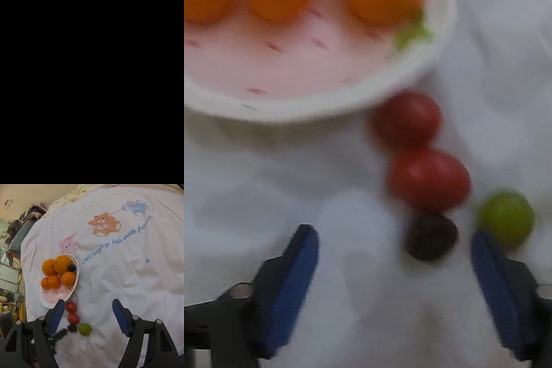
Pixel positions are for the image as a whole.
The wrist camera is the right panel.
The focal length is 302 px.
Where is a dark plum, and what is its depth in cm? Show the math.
Position in the image: (429, 237)
Endpoints: (423, 262), (437, 213)
Size in pixels = √((437 - 423)² + (262 - 213)²) = 51 px
Actual size ≈ 2.5 cm
Depth = focal length × actual size / size in pixels = 302 × 2.5 / 51 = 14.8 cm
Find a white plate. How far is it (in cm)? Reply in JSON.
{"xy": [313, 96], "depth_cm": 13.2}
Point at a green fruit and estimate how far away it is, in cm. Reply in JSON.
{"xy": [505, 217], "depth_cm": 14.0}
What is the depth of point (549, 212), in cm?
15.7
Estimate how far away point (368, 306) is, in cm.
13.0
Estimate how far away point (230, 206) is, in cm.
12.5
